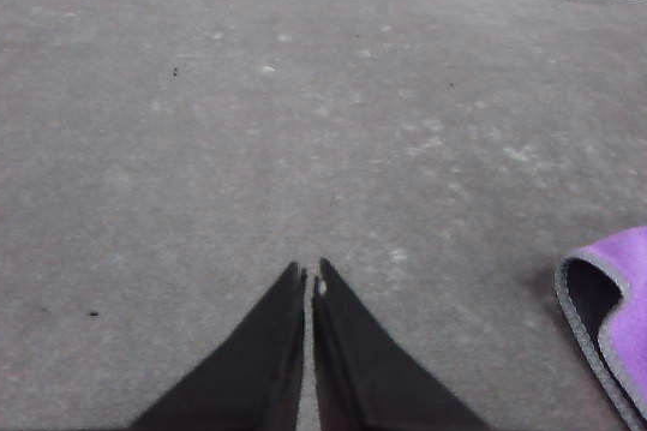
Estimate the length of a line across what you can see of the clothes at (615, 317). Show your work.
True span: about 7.8 cm
Edges: (615, 234), (615, 407)
Span in the image = 407 - 234 = 173 px
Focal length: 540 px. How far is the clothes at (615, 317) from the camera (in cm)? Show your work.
Distance from the camera = focal length * true span / span in the image = 540 * 7.8 / 173 = 24.3 cm
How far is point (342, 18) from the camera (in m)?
0.60
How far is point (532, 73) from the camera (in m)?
0.51
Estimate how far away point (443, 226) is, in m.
0.32
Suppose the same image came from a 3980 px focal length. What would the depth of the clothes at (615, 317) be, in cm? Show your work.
Distance from the camera = focal length * true span / span in the image = 3980 * 7.8 / 173 = 179.4 cm
